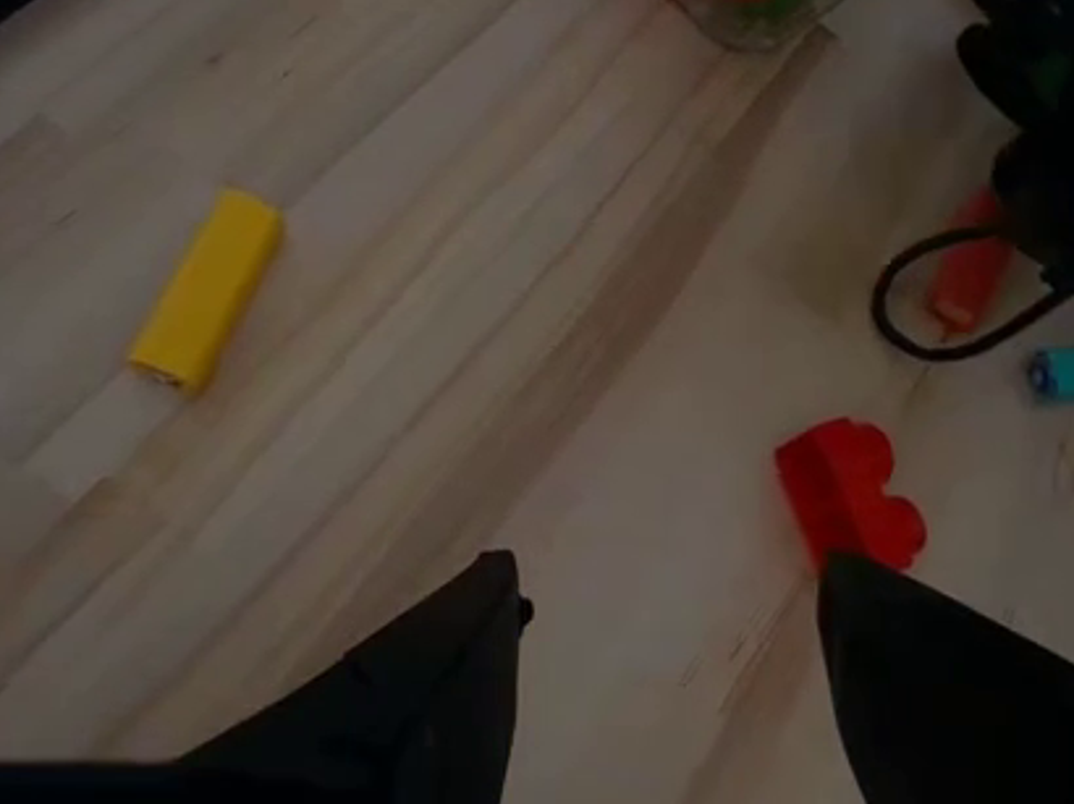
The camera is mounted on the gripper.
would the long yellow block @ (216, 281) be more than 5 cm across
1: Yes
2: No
2: No

